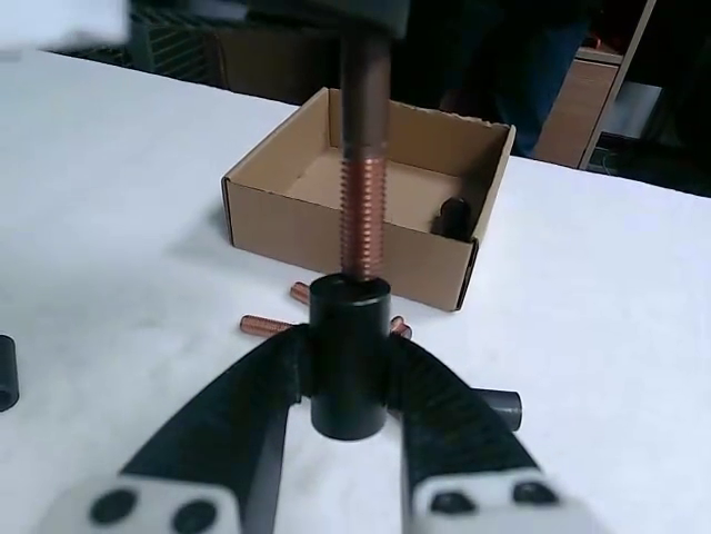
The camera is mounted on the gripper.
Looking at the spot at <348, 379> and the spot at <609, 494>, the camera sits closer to the spot at <348, 379>.
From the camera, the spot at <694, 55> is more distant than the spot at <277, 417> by 129.2 centimeters.
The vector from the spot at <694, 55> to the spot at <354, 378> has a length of 168.7 centimeters.
